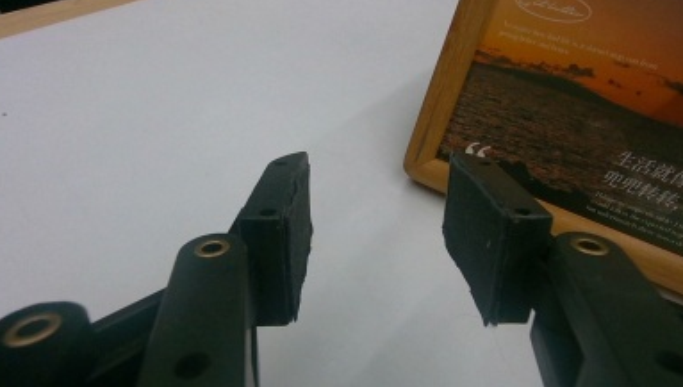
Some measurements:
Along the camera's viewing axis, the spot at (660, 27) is 14.2 centimetres out.
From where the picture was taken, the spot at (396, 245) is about 18.6 centimetres away.
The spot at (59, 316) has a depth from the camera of 6.2 centimetres.
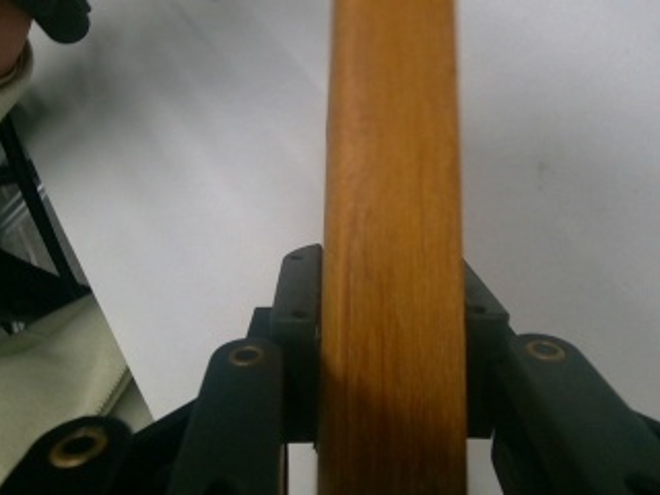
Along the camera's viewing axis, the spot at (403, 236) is 7.2 centimetres out.
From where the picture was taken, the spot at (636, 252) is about 15.7 centimetres away.
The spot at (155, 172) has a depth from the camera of 24.5 centimetres.
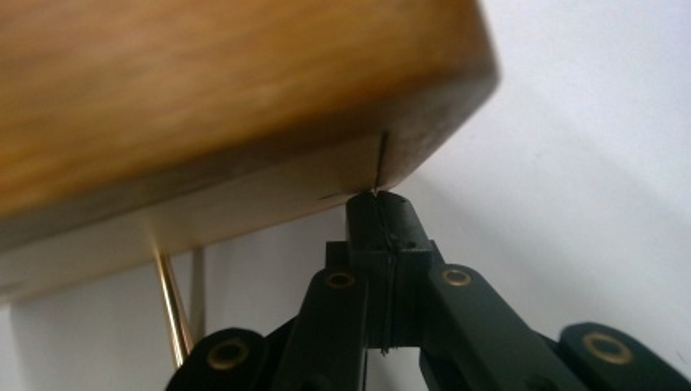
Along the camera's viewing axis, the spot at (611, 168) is 13.2 centimetres out.
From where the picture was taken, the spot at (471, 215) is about 13.4 centimetres away.
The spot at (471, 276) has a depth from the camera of 7.2 centimetres.
